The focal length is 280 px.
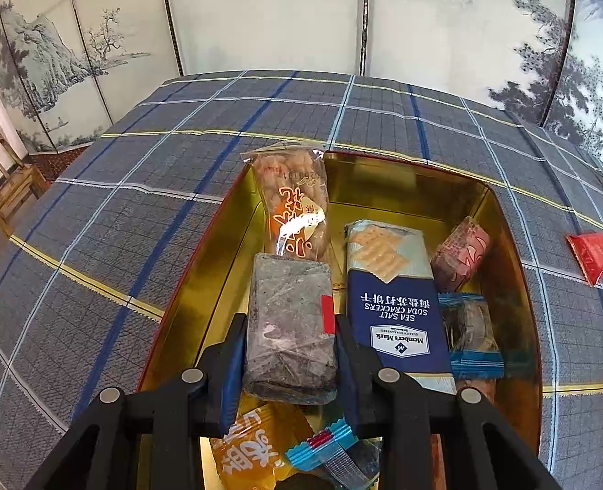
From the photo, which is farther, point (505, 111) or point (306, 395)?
point (505, 111)

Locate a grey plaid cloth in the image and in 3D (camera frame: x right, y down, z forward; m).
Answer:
(118,232), at (-0.161, -0.012, 0.212)

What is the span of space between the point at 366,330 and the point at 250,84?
452 mm

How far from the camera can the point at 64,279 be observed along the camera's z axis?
180mm

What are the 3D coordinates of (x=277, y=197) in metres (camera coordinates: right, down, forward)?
(-0.014, -0.028, 0.163)

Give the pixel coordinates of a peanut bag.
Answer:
[295,204]

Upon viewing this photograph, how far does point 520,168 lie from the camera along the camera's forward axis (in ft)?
0.91

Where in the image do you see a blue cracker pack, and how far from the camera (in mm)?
(394, 300), 139 mm

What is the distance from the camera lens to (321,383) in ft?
0.30

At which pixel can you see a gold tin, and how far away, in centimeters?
[507,232], 14.1 centimeters

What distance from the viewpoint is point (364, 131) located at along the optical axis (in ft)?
1.00

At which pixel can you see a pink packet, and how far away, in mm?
[459,249], 154 mm

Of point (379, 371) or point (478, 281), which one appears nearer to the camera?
point (379, 371)

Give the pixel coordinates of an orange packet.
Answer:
(256, 460)

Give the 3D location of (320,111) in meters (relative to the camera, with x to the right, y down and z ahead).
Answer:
(0.026, -0.176, 0.342)

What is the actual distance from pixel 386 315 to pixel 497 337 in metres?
0.08

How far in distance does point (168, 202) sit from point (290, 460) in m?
0.22

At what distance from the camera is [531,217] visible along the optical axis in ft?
0.73

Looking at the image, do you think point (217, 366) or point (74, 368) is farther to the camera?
point (74, 368)

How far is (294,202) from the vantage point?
16.4 cm

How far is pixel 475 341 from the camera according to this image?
0.12 m

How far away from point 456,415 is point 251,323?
3.11 inches

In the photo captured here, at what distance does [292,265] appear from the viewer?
0.12 m
